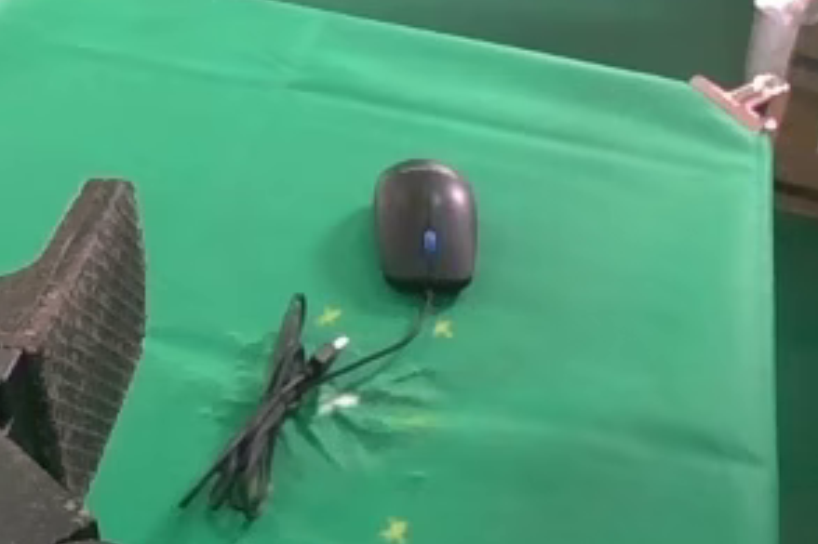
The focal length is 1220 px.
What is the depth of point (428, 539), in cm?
54.7
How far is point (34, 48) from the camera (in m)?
0.87
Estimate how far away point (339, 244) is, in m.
0.72
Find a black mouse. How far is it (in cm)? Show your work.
Location: (422, 218)
Opposite edges: (425, 160), (425, 294)
Span in pixels = 294 - 160 = 134 px
Physical span ~ 7.8 cm
Depth = focal length * physical span / span in pixels = 1220 * 7.8 / 134 = 71.0 cm
